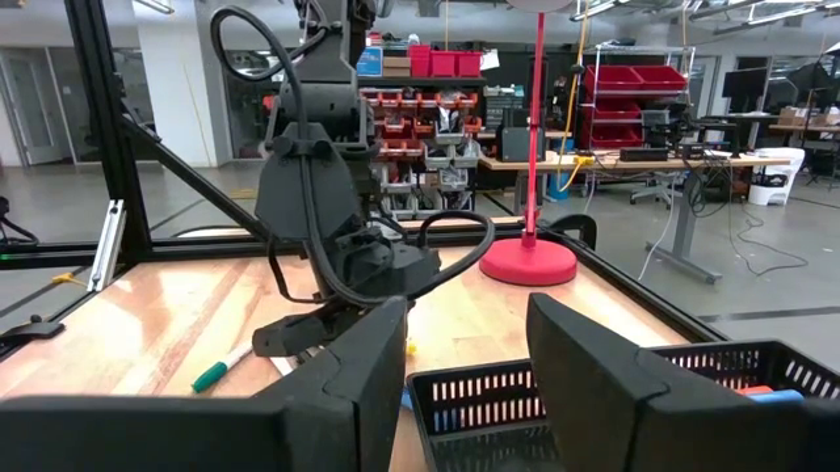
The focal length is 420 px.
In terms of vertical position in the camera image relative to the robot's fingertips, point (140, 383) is further down.
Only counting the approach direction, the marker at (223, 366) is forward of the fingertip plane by 239 mm.
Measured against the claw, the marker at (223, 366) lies left.
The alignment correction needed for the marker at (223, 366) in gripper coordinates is 201 mm left and 202 mm down.
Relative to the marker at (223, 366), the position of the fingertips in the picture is higher.
